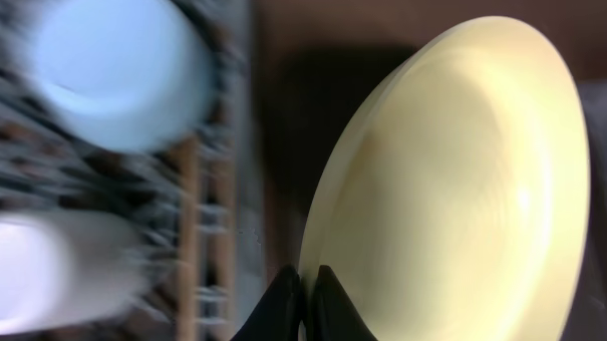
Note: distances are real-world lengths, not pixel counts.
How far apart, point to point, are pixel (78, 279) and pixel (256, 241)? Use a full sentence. The direct distance between pixel (78, 279) and pixel (256, 241) works out to 12.1 centimetres.
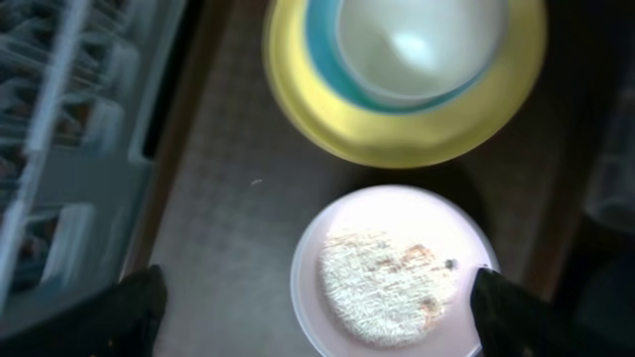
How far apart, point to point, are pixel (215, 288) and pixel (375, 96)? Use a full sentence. The direct distance between pixel (215, 288) and pixel (375, 96) works out to 19.2 centimetres.
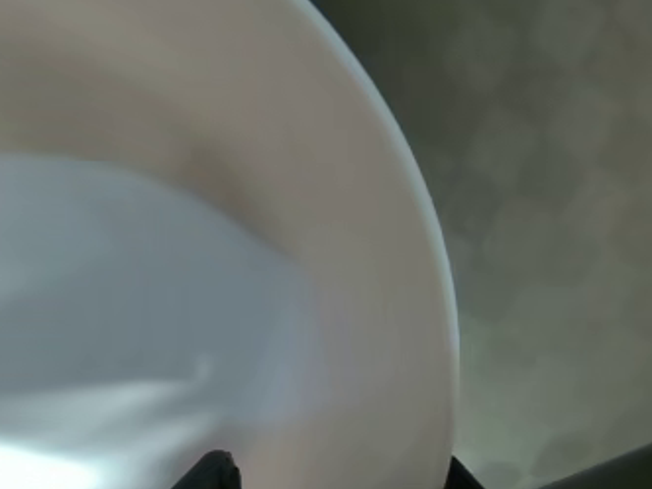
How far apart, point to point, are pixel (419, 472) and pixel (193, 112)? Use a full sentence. The direct distance between pixel (419, 472) and pixel (193, 112) works out to 6.1 centimetres.
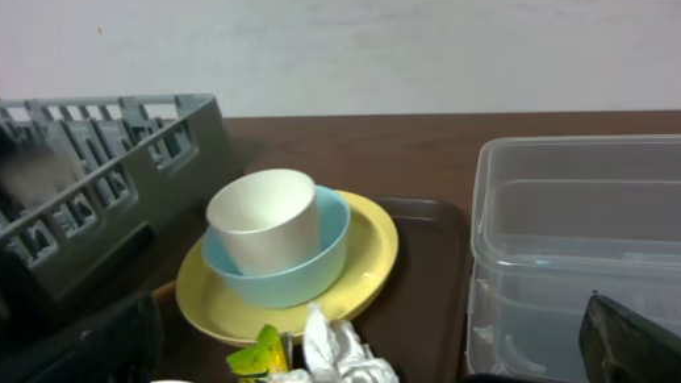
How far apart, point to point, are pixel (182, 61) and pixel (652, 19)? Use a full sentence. The direct distance between pixel (182, 61) and pixel (652, 19) works out to 65.2 centimetres.
